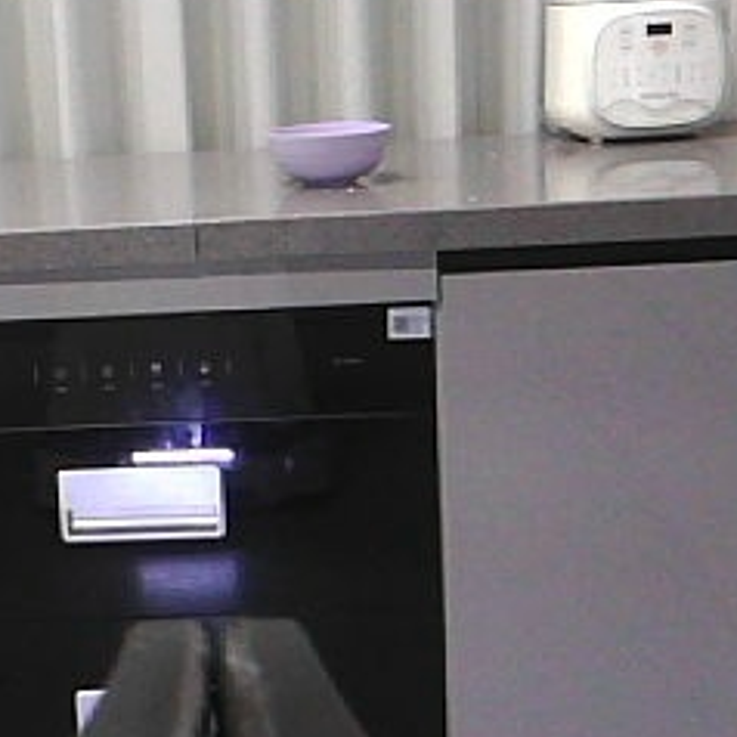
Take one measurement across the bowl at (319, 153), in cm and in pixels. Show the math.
Physical span: about 11.2 cm
Opposite edges: (274, 153), (382, 153)
Span in the image = 382 - 274 = 108 px
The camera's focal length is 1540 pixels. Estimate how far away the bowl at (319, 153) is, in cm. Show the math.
Depth = focal length * physical span / span in the image = 1540 * 11.2 / 108 = 159.7 cm
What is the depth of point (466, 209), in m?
1.424
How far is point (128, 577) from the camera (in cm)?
154.2
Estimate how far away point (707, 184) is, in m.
1.477
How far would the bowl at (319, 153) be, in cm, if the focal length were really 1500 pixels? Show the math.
Depth = focal length * physical span / span in the image = 1500 * 11.2 / 108 = 155.6 cm
